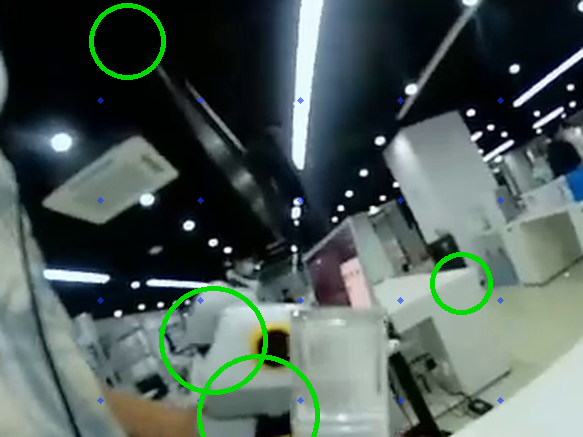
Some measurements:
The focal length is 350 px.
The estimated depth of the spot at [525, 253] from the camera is 10.3 feet.
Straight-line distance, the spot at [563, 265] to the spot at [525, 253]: 1.7 feet.
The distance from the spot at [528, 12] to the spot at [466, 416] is 13.5 feet.
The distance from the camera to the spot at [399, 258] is 18.0 feet.
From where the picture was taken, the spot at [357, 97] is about 12.7 feet away.
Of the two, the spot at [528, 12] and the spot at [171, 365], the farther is the spot at [171, 365].
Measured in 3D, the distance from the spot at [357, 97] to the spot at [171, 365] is 15.5 feet.
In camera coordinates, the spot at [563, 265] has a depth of 9.7 feet.
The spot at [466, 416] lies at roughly 5.2 feet from the camera.
